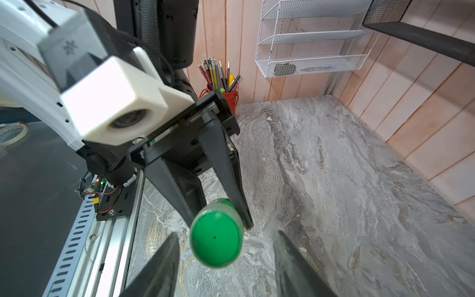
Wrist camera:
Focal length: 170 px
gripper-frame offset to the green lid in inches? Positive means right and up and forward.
[-0.3, 0.0, 0.0]
